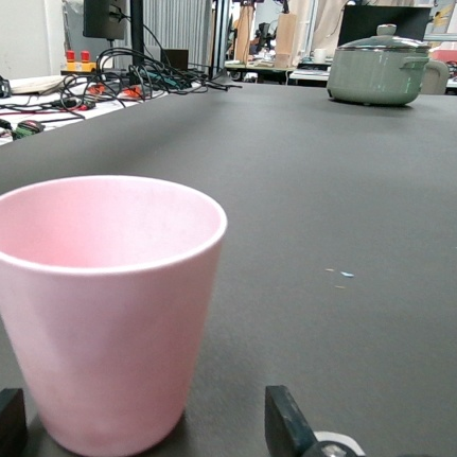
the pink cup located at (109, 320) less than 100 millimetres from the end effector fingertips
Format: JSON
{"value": true}
